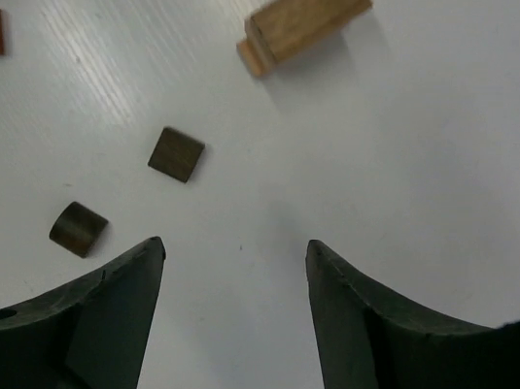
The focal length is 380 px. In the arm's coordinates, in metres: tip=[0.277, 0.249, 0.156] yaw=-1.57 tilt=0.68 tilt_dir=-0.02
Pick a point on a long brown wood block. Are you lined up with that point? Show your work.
Long brown wood block: pixel (322, 5)
Spot straight below the gripper: (238, 188)
Gap right in the image ≈ 0.046 m
Gap up in the image ≈ 0.110 m
Image right, in the arm's axes = (cos(yaw), sin(yaw)) = (cos(-1.57), sin(-1.57)) = (0.001, -1.000)
Image up, in the arm's axes = (-sin(yaw), cos(yaw)) = (1.000, 0.001)
Move = gap right × image right + gap up × image up = 0.046 × (0.001, -1.000) + 0.110 × (1.000, 0.001) = (0.110, -0.046) m
Goal = tip + move = (0.277, 0.249) + (0.110, -0.046) = (0.387, 0.203) m
Distance to move = √(0.110² + (-0.046)²) = 0.119 m
Lined up (within 0.02 m)? 0.119 ≥ 0.02, so no
